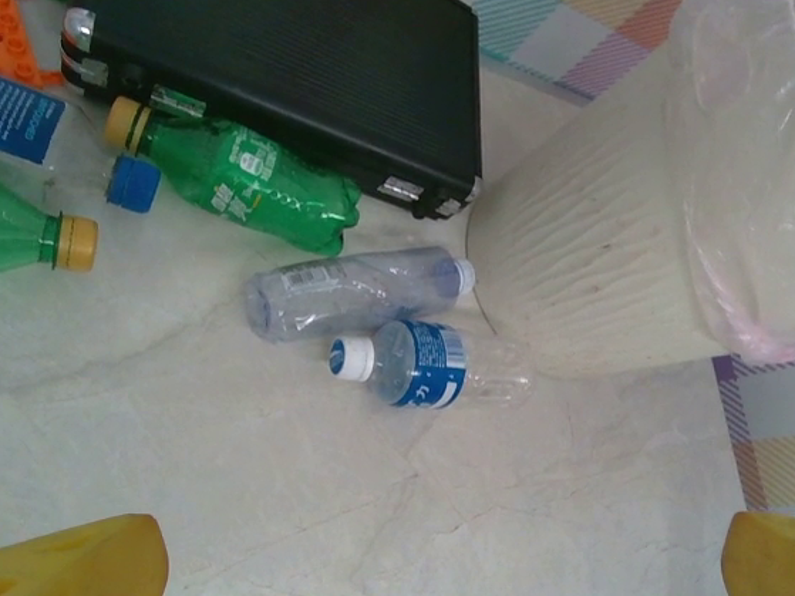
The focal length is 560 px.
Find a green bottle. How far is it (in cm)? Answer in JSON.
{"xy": [223, 167], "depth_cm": 34.2}
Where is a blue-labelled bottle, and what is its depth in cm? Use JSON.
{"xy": [413, 363], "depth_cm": 38.0}
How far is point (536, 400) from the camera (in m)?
0.524
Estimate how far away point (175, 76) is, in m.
0.336
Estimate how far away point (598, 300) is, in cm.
41.2
